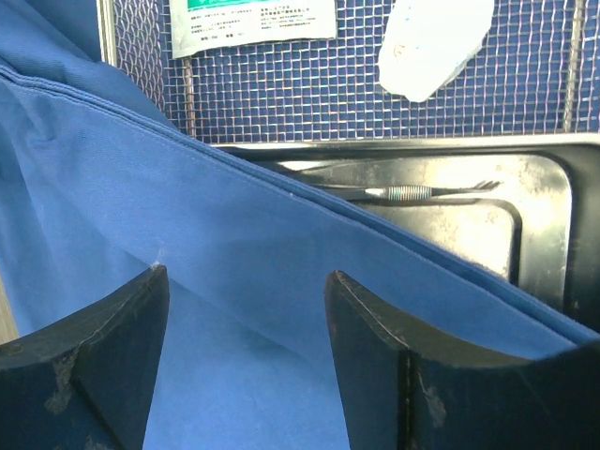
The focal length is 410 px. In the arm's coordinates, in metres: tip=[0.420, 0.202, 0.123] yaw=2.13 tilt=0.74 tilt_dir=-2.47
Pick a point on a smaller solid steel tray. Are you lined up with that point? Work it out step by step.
Smaller solid steel tray: pixel (551, 230)
Where the gripper would land if it went straight down: (255, 256)
Offset right in the picture ≈ 0.163 m
Offset up in the picture ≈ 0.006 m
Picture right, in the arm's axes = (cos(yaw), sin(yaw)) = (cos(2.13), sin(2.13)) = (-0.531, 0.848)
Picture up, in the arm's axes = (-sin(yaw), cos(yaw)) = (-0.848, -0.531)
Move = offset right × picture right + offset up × picture up = 0.163 × (-0.531, 0.848) + 0.006 × (-0.848, -0.531) = (-0.092, 0.135) m
Goal = tip + move = (0.420, 0.202) + (-0.092, 0.135) = (0.328, 0.337) m
Length of the move = √((-0.092)² + 0.135²) = 0.163 m
Lined up (within 0.02 m)? 0.163 ≥ 0.02, so no
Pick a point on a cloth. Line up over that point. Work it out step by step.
Cloth: pixel (115, 197)
Where the gripper would land if it went straight down: (255, 256)
Offset right in the picture ≈ -0.069 m
Offset up in the picture ≈ 0.027 m
Picture right, in the arm's axes = (cos(yaw), sin(yaw)) = (cos(2.13), sin(2.13)) = (-0.531, 0.848)
Picture up, in the arm's axes = (-sin(yaw), cos(yaw)) = (-0.848, -0.531)
Move = offset right × picture right + offset up × picture up = -0.069 × (-0.531, 0.848) + 0.027 × (-0.848, -0.531) = (0.014, -0.073) m
Goal = tip + move = (0.420, 0.202) + (0.014, -0.073) = (0.434, 0.129) m
Length of the move = √(0.014² + (-0.073)²) = 0.074 m
Lined up to begin with (within 0.02 m)? 0.074 ≥ 0.02, so no
